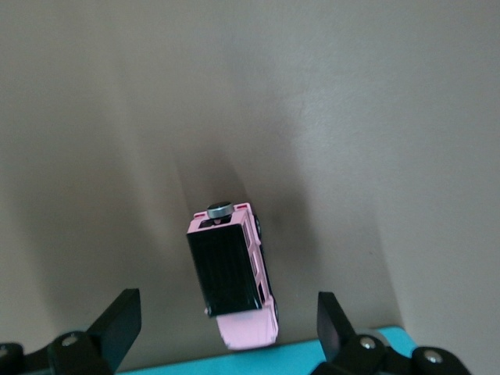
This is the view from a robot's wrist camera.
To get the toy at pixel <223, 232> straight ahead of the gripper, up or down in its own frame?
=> up
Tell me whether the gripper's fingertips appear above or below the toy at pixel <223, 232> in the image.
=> below
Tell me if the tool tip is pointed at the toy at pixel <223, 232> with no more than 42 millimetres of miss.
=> yes
